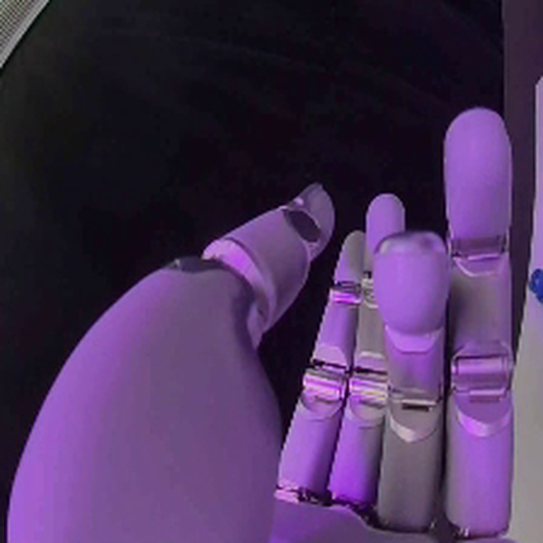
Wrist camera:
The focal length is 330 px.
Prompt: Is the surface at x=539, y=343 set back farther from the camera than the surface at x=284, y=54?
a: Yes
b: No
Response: b

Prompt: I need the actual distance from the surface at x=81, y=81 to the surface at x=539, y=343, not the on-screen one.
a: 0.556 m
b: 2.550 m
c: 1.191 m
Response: c

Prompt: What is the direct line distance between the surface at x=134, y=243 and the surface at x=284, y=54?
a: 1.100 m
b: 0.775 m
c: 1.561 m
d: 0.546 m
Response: d

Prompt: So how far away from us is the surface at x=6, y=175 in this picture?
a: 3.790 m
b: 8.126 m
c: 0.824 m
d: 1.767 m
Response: c

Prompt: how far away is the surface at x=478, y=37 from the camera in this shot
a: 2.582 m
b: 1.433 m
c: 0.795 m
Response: c

